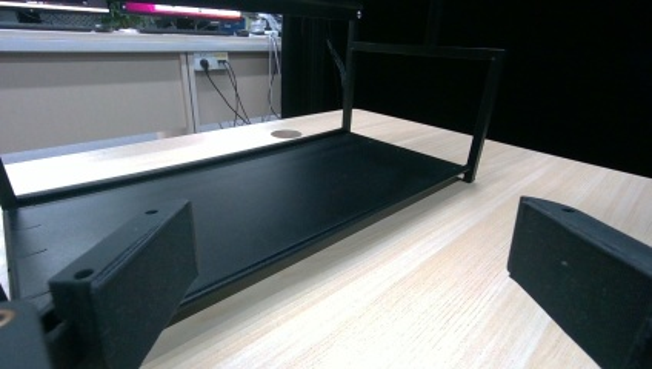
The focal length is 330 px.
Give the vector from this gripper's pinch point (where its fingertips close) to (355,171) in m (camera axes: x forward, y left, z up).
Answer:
(0.335, -0.031, 0.026)

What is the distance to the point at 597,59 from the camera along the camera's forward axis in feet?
2.988

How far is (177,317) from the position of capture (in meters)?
0.215

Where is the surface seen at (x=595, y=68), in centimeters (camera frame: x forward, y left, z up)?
(91.6, -74.6, 32.3)

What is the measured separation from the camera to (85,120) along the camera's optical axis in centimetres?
144.9

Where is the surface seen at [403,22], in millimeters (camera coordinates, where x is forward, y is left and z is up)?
(1307, -305, 640)

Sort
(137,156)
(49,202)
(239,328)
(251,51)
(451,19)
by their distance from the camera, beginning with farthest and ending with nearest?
(251,51), (451,19), (137,156), (49,202), (239,328)

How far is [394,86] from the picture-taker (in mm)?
1410

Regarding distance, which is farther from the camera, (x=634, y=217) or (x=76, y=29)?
(x=76, y=29)

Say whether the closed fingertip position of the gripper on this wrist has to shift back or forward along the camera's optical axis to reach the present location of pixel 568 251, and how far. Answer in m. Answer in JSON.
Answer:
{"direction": "back", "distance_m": 0.039}

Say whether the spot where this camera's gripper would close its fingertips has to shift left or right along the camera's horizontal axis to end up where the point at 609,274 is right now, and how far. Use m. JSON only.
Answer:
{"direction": "right", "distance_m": 0.046}

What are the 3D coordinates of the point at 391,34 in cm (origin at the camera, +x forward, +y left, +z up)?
(135.7, -26.7, 61.3)

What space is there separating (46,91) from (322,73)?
1214 mm

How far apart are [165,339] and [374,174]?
308mm

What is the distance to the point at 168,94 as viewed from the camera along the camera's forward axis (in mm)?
1660

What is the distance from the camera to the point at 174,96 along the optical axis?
1.686 metres

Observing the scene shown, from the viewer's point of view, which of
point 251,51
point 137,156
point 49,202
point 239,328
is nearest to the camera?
point 239,328

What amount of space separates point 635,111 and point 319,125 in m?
0.842

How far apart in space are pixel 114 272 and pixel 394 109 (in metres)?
1.456

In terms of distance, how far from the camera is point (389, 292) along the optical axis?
0.252m

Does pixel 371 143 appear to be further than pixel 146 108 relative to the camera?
No

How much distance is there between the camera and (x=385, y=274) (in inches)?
10.70

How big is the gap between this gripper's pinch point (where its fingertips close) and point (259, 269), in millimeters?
155

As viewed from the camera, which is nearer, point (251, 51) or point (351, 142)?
point (351, 142)

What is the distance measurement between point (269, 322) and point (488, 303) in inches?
6.29

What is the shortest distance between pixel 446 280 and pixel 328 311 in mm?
104

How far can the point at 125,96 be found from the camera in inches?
60.09
